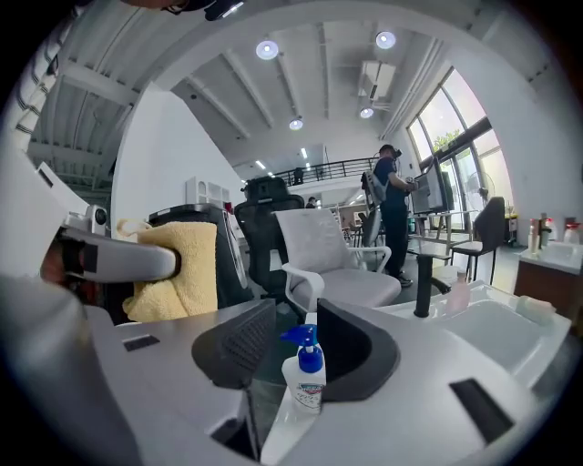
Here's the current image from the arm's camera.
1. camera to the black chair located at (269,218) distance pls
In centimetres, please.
approximately 93.4cm
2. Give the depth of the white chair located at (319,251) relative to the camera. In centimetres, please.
approximately 84.2cm
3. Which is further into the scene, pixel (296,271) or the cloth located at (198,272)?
pixel (296,271)
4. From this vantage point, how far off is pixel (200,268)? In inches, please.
approximately 3.9in
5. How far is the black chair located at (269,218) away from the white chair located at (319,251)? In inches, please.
approximately 15.8in
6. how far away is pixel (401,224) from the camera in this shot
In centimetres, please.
approximately 123.2cm
